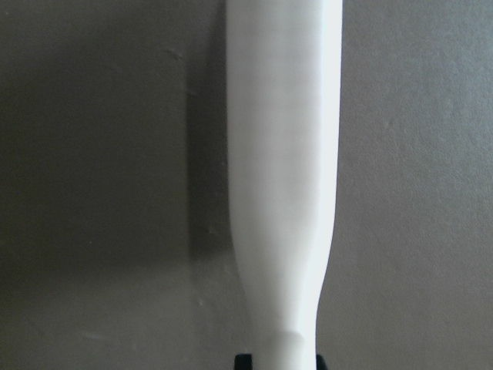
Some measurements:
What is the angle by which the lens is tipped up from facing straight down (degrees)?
6°.
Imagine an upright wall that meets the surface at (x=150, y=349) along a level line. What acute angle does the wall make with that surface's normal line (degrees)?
0°.
